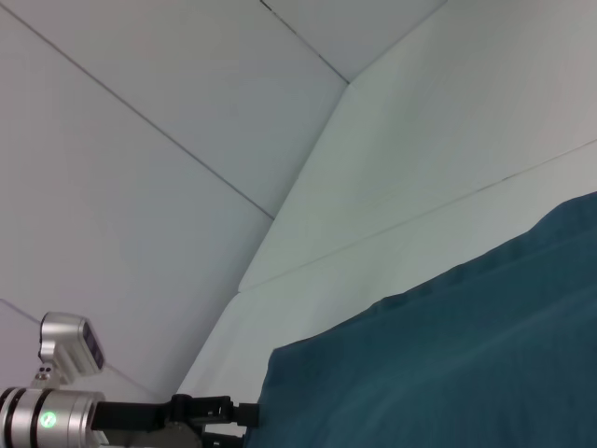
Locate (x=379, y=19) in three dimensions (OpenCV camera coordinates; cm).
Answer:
(15.4, -42.6, 116.8)

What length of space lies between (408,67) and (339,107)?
0.905 ft

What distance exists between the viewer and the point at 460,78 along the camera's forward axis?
78.3 cm

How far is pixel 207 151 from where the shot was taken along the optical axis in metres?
1.117

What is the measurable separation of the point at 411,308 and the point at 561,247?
0.490ft

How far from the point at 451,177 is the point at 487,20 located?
0.360 meters

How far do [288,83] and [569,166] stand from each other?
33.85 inches

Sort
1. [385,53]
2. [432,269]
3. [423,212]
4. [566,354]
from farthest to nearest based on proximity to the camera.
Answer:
[385,53], [423,212], [432,269], [566,354]

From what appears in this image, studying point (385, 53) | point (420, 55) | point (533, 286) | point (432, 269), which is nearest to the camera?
point (533, 286)

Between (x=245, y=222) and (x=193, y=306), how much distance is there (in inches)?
7.77

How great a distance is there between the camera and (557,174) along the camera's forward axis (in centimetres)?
46.9

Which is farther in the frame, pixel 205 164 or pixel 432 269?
pixel 205 164

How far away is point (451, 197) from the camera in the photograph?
59.0cm

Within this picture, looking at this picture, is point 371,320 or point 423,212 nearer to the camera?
point 371,320

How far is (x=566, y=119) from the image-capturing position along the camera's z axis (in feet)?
1.672

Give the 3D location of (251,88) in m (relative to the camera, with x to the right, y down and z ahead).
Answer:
(-0.111, -0.292, 1.194)

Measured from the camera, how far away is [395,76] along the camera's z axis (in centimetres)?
106.0

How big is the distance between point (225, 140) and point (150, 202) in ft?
0.669

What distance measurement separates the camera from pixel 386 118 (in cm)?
94.2

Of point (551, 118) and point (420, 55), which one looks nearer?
point (551, 118)

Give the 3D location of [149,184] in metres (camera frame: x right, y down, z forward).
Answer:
(-0.285, -0.078, 1.048)

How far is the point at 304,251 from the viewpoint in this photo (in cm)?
85.7

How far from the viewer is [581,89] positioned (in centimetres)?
52.1
